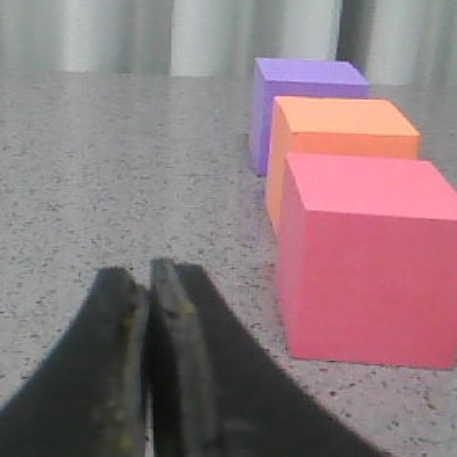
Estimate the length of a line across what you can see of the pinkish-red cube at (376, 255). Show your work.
Real size ≈ 8.2 cm
Endpoints: (368, 363), (384, 158)
Size in the image = √((384 - 368)² + (363 - 158)²) = 206 px
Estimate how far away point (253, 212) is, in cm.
42.7
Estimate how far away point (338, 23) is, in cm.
70.5
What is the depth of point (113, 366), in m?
0.088
